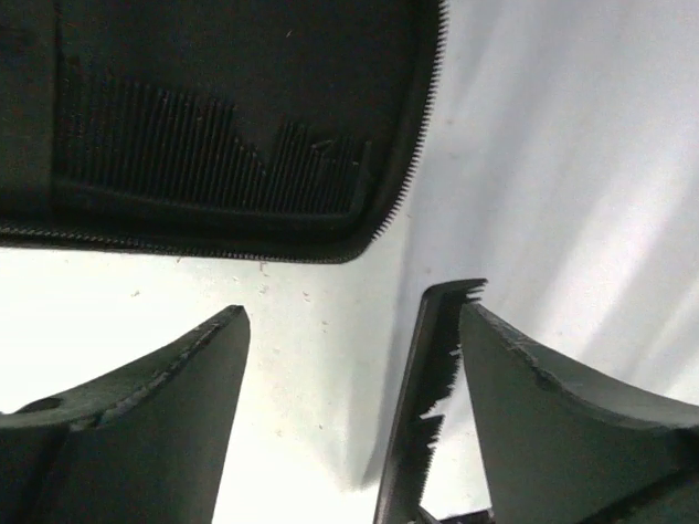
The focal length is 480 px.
If you compare the black case at pixel <183, 125> and the black comb at pixel <404, 493>, the one nearest the gripper jaws is the black case.
